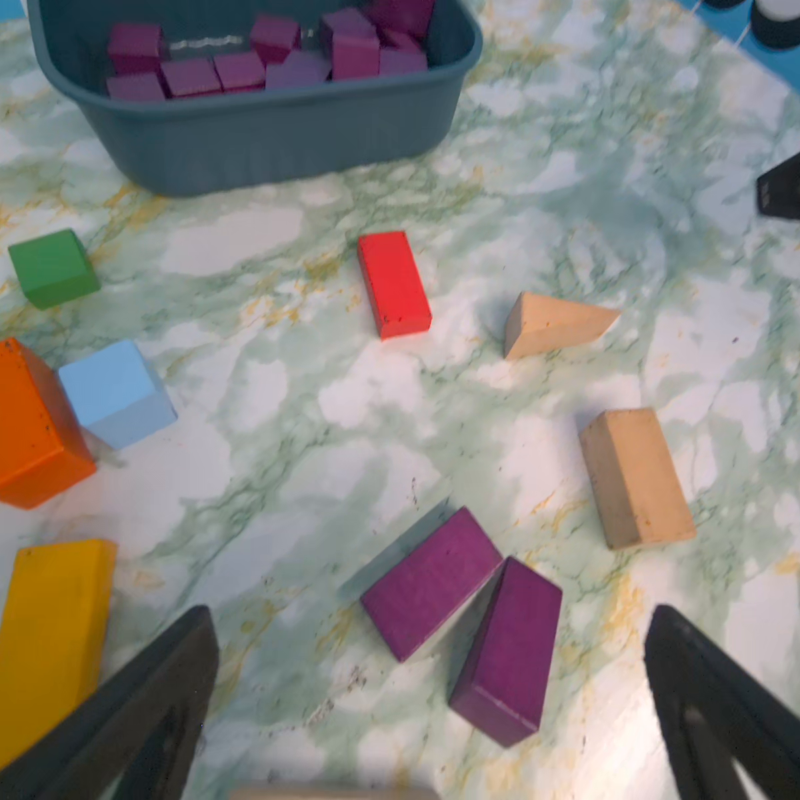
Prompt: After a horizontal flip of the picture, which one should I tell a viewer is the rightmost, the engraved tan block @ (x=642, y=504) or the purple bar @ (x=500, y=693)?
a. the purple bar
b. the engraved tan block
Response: a

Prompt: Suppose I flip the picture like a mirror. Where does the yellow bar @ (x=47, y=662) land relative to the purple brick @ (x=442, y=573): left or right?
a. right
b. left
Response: a

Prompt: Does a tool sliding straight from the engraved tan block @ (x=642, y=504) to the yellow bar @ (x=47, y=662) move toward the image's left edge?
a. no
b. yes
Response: b

